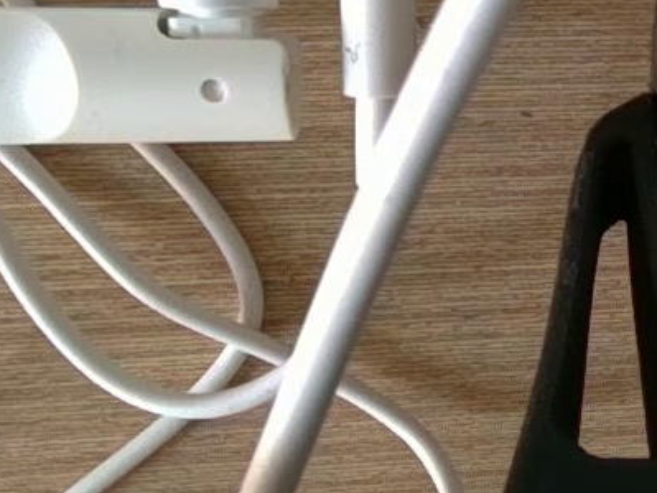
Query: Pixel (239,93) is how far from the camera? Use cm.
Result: Approximately 12.1 cm.
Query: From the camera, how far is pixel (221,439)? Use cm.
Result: Approximately 16.4 cm.
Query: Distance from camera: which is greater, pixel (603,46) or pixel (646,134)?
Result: Pixel (603,46).
